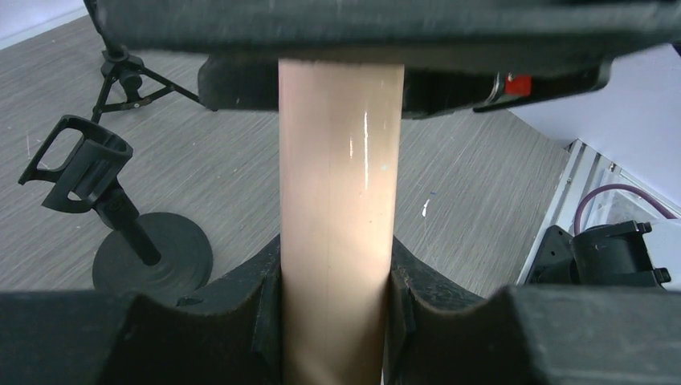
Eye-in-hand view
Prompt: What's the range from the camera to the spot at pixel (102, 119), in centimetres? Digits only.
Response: 42.4

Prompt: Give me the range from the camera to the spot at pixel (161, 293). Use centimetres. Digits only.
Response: 33.7

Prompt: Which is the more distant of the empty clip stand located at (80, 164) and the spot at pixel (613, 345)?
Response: empty clip stand located at (80, 164)

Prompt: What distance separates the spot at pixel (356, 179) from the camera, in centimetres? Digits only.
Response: 8.9

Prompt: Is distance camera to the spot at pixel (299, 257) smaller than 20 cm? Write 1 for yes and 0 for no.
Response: 1

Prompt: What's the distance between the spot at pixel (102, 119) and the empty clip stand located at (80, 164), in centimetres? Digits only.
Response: 29.6

